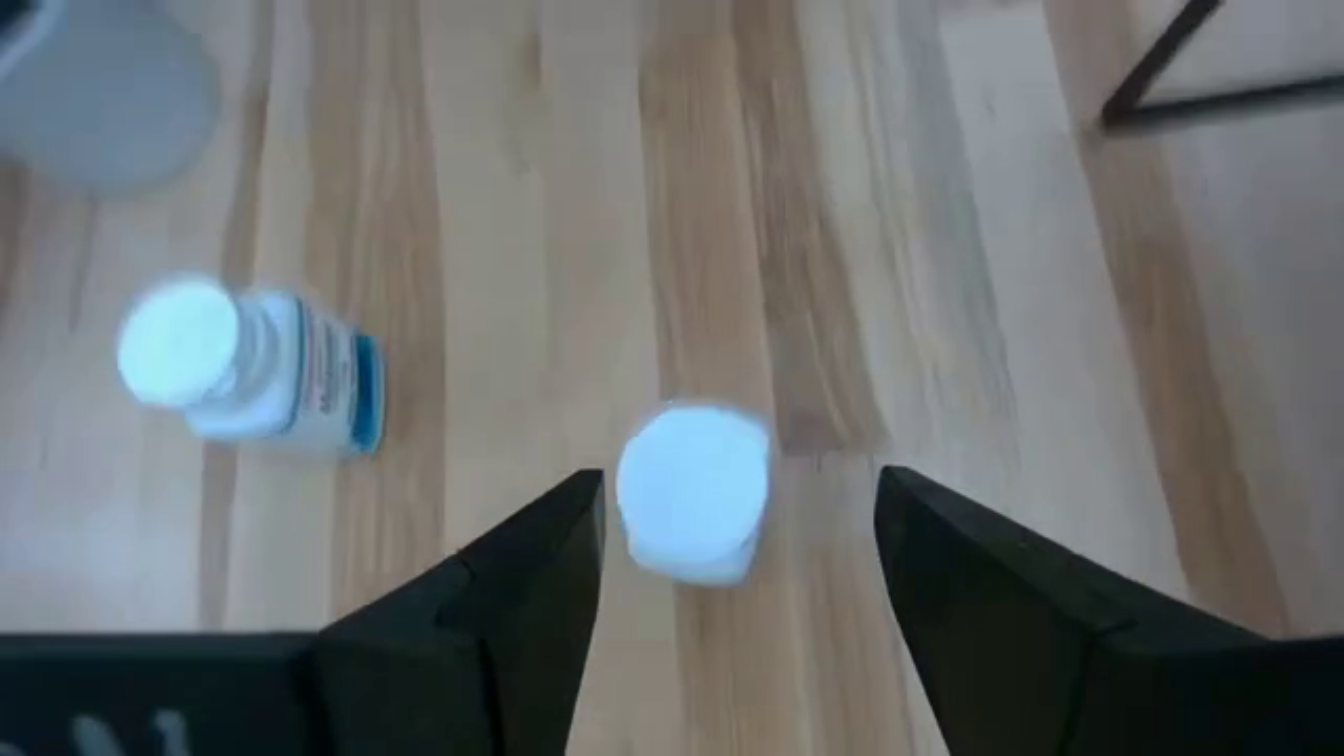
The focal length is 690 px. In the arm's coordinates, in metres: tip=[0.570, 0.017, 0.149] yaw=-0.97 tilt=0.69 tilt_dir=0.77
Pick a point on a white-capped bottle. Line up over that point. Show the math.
White-capped bottle: pixel (694, 490)
Spot straight below the gripper: (755, 535)
Offset right in the picture ≈ -0.014 m
Offset up in the picture ≈ 0.011 m
Picture right, in the arm's axes = (cos(yaw), sin(yaw)) = (cos(-0.97), sin(-0.97)) = (0.565, -0.825)
Picture up, in the arm's axes = (-sin(yaw), cos(yaw)) = (0.825, 0.565)
Move = offset right · picture right + offset up · picture up = -0.014 · (0.565, -0.825) + 0.011 · (0.825, 0.565) = (0.001, 0.018) m
New position = tip + move = (0.570, 0.017) + (0.001, 0.018) = (0.571, 0.035) m
Length of the move = √(0.001² + 0.018²) = 0.018 m
Lined up already (within 0.02 m)? 0.018 < 0.02, so yes
